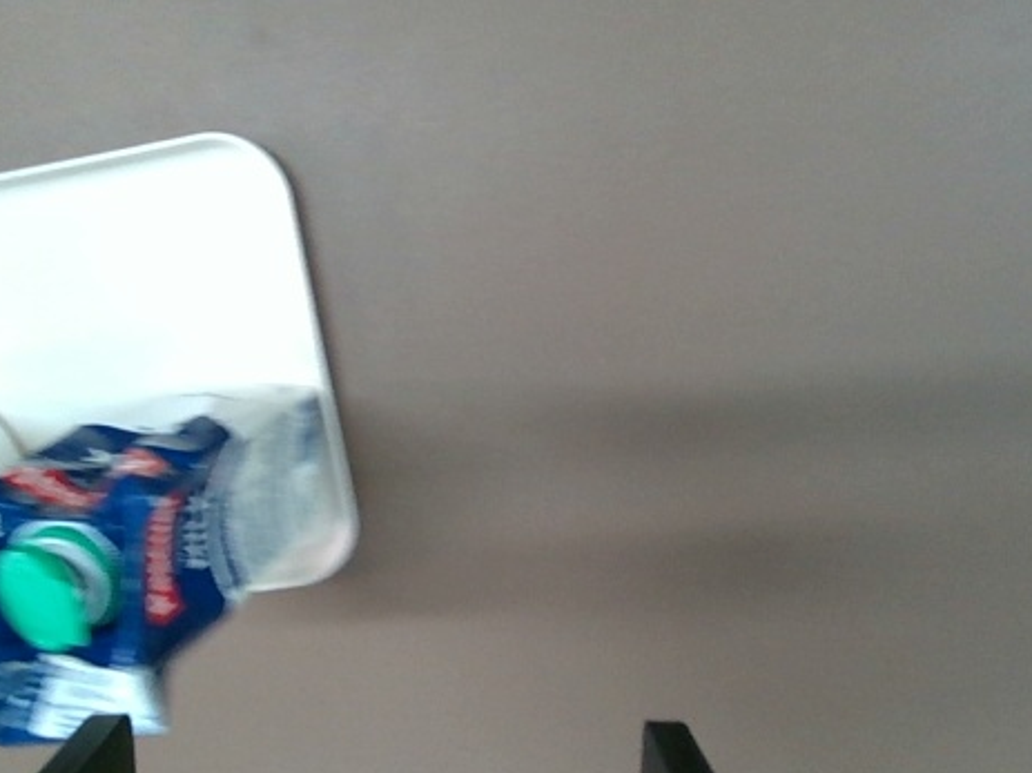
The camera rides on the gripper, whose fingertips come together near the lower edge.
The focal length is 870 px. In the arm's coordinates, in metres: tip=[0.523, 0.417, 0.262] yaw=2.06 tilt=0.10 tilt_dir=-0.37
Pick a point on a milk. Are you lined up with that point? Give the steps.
Milk: pixel (94, 571)
Going straight down, the gripper lands at: (469, 450)
Gap right in the image ~ -0.096 m
Gap up in the image ~ 0.006 m (measured parallel to the ground, though from here the point appears below the landing spot)
Image right, in the arm's axes = (cos(yaw), sin(yaw)) = (cos(2.06), sin(2.06)) = (-0.470, 0.883)
Image up, in the arm's axes = (-sin(yaw), cos(yaw)) = (-0.883, -0.470)
Move = gap right * image right + gap up * image up = -0.096 * (-0.470, 0.883) + 0.006 * (-0.883, -0.470) = (0.040, -0.088) m
New position = tip + move = (0.523, 0.417) + (0.040, -0.088) = (0.563, 0.329) m
Distance to move = sqrt(0.040**2 + (-0.088)**2) = 0.097 m
Lined up (within 0.02 m)? 0.097 >= 0.02, so no
